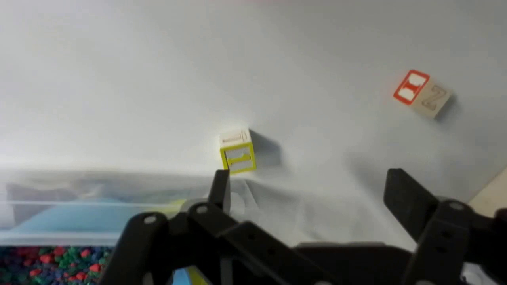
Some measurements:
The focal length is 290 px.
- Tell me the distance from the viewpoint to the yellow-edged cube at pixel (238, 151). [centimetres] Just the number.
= 26
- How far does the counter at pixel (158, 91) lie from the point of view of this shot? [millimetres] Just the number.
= 260
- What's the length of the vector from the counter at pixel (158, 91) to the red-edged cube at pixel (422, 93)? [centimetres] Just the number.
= 24
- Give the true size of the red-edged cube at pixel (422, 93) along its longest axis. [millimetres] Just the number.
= 45
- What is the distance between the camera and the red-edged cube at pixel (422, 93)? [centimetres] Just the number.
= 26
